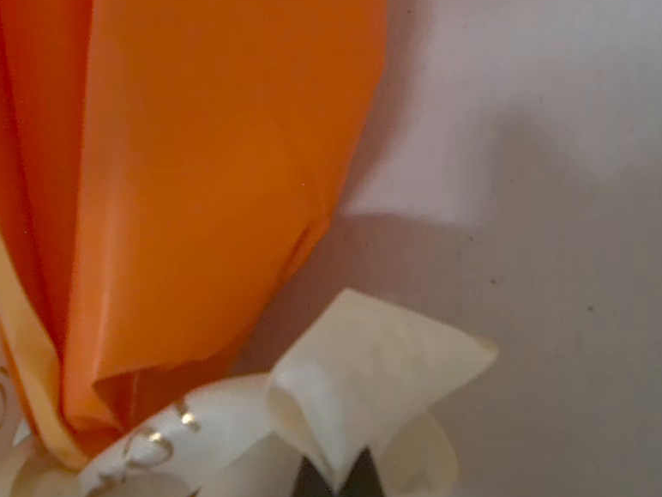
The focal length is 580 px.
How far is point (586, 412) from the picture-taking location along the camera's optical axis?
118 mm

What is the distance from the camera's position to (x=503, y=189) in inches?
4.90

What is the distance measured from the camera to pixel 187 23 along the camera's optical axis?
10.2 cm

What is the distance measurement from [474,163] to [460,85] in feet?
0.056

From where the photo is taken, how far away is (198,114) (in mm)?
108

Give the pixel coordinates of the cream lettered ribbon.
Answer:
(136,473)

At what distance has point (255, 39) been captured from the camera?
0.353ft

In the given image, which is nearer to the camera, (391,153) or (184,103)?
(184,103)

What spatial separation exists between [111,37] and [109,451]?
71 millimetres

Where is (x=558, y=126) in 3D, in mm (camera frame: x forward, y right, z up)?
(118, 48, 24)

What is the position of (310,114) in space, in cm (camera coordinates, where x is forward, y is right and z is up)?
(11.6, -0.4, 2.6)

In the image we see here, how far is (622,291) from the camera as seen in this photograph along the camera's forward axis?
0.371 ft

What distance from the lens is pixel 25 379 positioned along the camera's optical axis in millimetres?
122

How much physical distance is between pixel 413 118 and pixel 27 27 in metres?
0.093

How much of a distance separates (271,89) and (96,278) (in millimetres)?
47

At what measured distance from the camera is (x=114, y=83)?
0.335 feet
